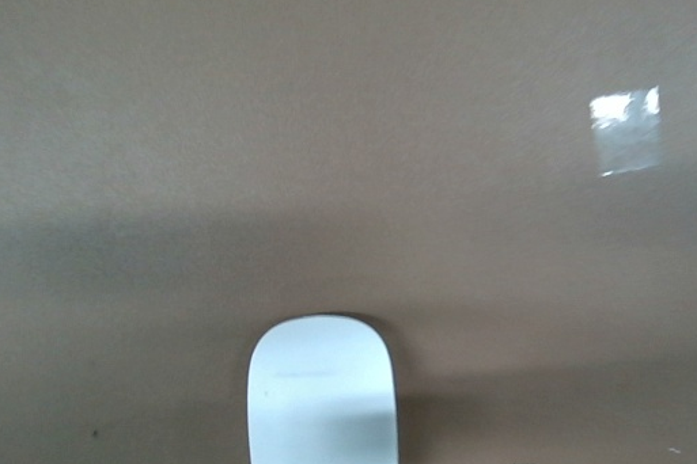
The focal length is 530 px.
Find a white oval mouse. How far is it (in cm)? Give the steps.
Location: (322, 395)
Edges: (250, 446), (397, 439)
Span in the image = √((397 − 250)² + (446 − 439)²) = 147 px
Actual span ≈ 6.1 cm
Depth = focal length × actual span / span in the image = 530 × 6.1 / 147 = 22.0 cm
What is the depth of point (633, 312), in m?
0.22
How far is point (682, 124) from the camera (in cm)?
20.4
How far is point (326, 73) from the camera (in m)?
0.20
